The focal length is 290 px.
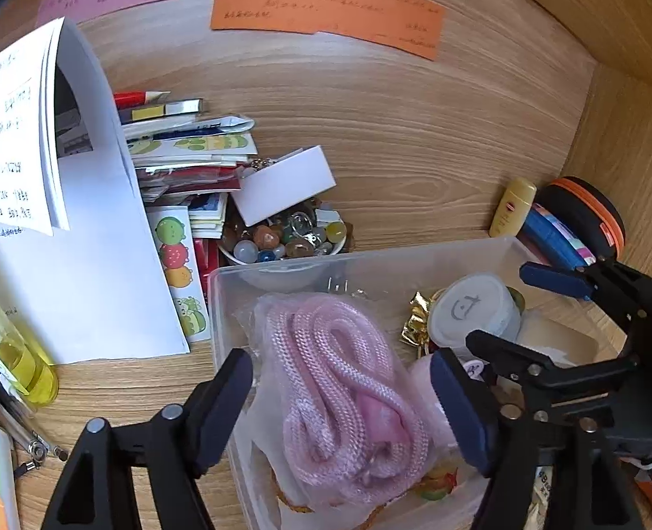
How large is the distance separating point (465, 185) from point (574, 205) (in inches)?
6.87

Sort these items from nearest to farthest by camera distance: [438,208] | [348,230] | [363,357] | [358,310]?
1. [363,357]
2. [358,310]
3. [348,230]
4. [438,208]

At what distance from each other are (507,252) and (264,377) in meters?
0.23

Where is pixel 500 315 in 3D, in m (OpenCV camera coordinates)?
(0.108, 0.031, 0.157)

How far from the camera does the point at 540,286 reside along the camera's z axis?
16.8 centimetres

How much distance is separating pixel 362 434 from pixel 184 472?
0.07 meters

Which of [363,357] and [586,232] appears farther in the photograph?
[586,232]

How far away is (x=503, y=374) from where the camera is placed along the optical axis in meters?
0.12

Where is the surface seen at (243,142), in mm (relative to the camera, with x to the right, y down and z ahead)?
(-49, -72, 157)

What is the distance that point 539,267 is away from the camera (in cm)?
16.6

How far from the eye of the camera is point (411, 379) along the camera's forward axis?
5.81 inches

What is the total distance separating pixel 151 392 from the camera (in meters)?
0.16

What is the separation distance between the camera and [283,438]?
105 millimetres

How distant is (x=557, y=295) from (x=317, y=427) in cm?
36.7

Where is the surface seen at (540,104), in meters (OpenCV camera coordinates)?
(0.287, -0.224, 0.274)

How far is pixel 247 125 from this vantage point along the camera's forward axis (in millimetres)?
167

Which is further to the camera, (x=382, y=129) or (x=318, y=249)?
(x=382, y=129)

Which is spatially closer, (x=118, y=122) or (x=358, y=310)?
(x=118, y=122)

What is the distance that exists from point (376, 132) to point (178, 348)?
0.848ft

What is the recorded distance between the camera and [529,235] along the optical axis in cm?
33.7

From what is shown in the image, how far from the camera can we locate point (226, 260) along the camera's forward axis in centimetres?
20.7

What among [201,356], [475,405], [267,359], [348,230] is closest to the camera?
[475,405]

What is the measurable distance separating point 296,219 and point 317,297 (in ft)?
0.26
